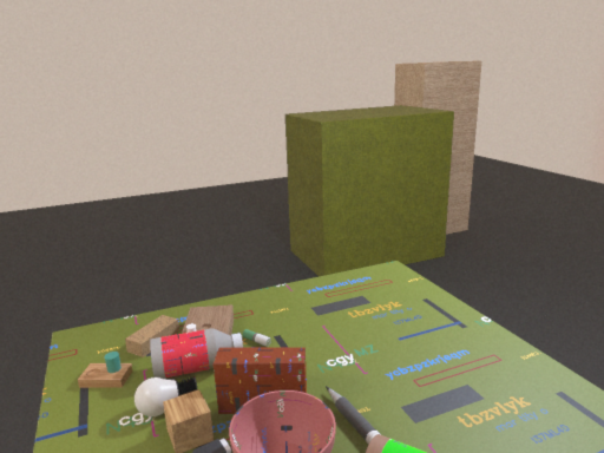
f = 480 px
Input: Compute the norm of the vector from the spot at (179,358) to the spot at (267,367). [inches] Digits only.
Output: 6.1
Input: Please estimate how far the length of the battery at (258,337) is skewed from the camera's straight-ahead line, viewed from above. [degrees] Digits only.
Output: 54
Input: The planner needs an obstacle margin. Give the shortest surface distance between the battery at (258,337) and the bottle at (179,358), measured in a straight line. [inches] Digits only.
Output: 1.5
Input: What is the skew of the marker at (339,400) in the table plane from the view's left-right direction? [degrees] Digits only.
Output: 62
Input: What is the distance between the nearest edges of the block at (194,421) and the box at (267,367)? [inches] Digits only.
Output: 0.8
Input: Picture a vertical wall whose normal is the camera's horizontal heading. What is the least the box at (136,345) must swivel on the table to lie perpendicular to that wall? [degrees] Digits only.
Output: 29
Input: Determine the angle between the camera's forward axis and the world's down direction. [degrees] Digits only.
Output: 71
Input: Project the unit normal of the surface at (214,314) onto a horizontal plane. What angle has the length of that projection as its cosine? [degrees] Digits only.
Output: 90
